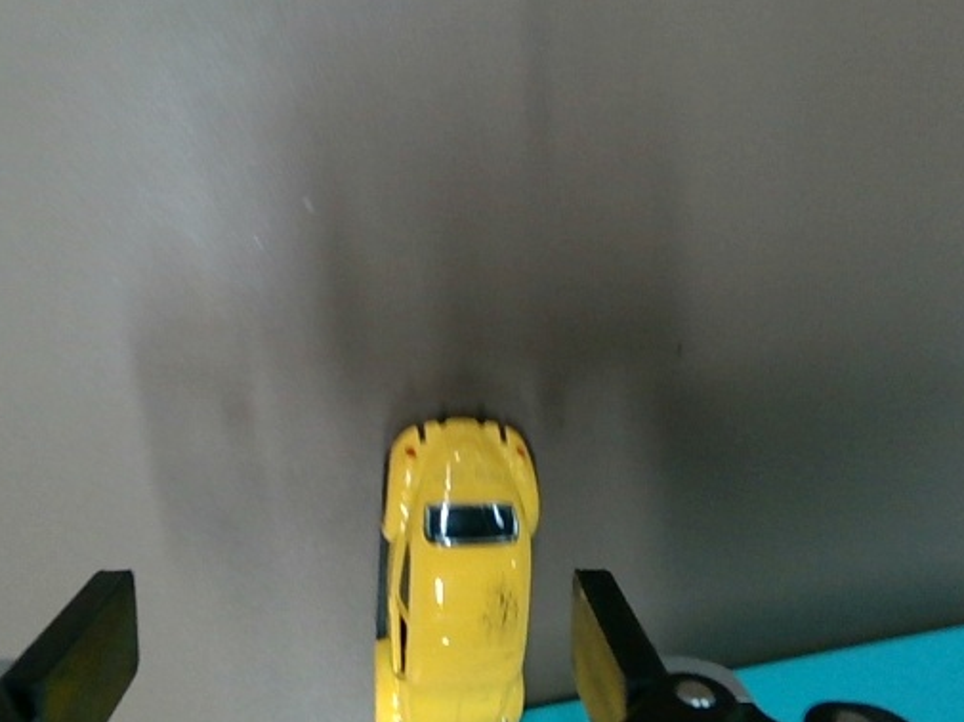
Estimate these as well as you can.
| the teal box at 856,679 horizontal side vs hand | right |
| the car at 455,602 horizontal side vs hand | right |
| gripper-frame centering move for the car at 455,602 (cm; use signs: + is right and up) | [2.5, -2.6] |
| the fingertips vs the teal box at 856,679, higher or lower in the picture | higher |
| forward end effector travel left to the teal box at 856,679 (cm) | 7.8 |
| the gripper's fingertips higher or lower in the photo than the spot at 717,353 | lower |
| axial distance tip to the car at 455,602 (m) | 0.043 |
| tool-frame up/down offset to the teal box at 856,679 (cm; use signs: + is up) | -7.1 |
